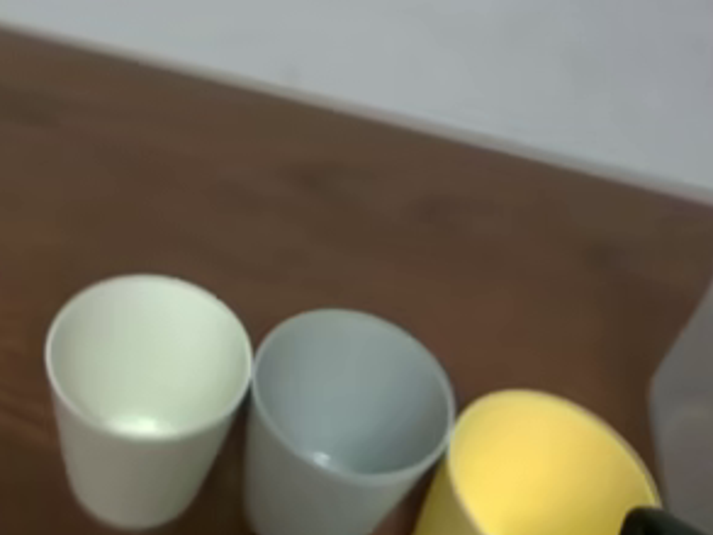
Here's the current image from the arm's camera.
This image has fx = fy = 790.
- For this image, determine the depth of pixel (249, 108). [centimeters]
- 58 cm.
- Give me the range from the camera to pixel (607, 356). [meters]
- 0.48 m.
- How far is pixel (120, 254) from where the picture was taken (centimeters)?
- 44 cm.
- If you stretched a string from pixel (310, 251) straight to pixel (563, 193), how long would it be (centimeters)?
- 22 cm.
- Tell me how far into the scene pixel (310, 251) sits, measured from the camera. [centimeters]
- 48 cm.
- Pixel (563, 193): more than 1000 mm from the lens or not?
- Nope.
